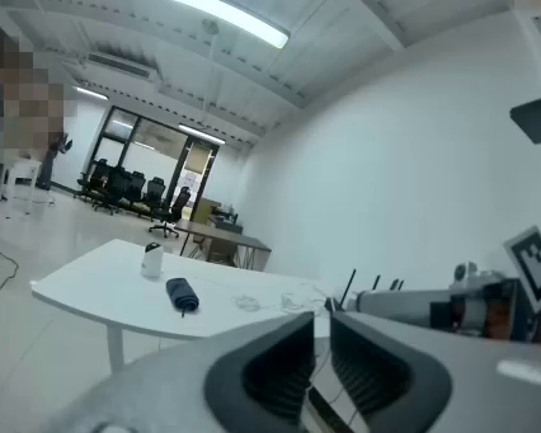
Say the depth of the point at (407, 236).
Along the camera's viewing axis, the point at (407, 236) is 0.74 m out.
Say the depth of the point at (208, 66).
Along the camera's viewing axis, the point at (208, 66) is 2.48 m out.
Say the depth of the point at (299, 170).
Along the camera's viewing axis, the point at (299, 170) is 2.02 m out.
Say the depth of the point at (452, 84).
Along the camera's viewing axis, the point at (452, 84) is 0.62 m out.
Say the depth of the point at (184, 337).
Along the camera's viewing axis, the point at (184, 337) is 0.41 m out.
